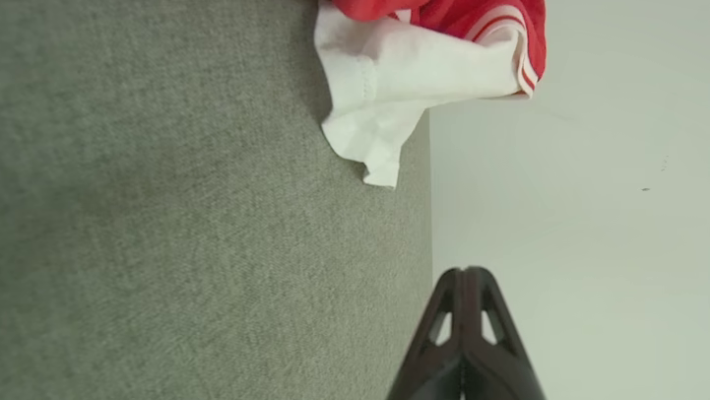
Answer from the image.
The nearer to the camera, of the spot at 242,211 and the spot at 563,184, is the spot at 242,211.
From the lens, the spot at 183,310 is about 143 millimeters away.
Depth comparison of the spot at 702,22 and the spot at 59,213: the farther is the spot at 702,22.
The scene depth at the spot at 269,116 is 172 millimeters.
The spot at 563,184 and the spot at 702,22 are 190 millimeters apart.
